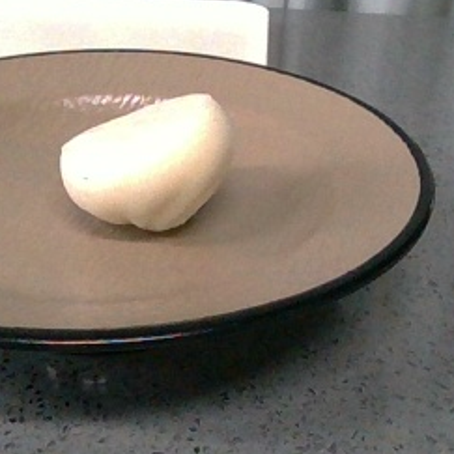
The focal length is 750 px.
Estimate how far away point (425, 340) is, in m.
0.245
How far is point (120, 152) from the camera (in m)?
0.235
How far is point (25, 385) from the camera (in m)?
0.221
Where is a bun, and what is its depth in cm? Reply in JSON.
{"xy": [148, 161], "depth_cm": 23.1}
